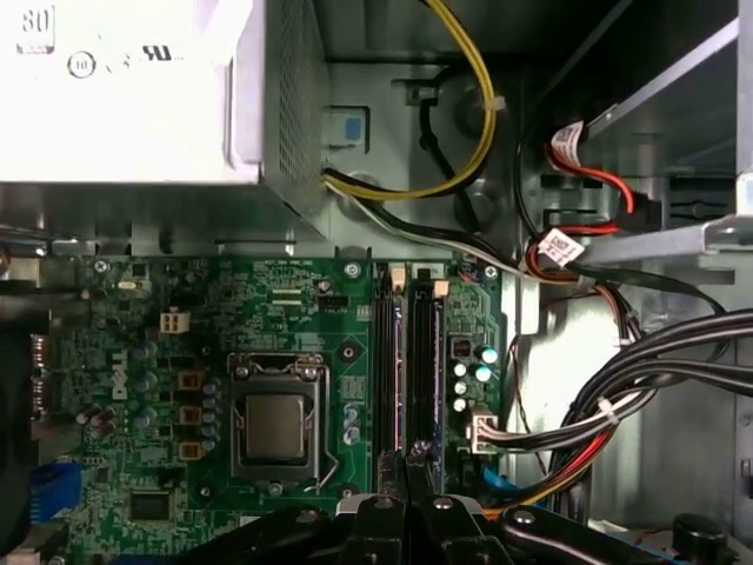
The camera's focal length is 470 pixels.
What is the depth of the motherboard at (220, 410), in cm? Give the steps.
Actual size ≈ 23.9 cm
Opposite edges: (46, 410), (499, 410)
Size in the image = 499 − 46 = 453 px
Distance = focal length × actual size / size in the image = 470 × 23.9 / 453 = 24.8 cm
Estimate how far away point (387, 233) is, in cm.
25.6
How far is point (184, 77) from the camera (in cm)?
10.3
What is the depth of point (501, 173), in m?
0.26
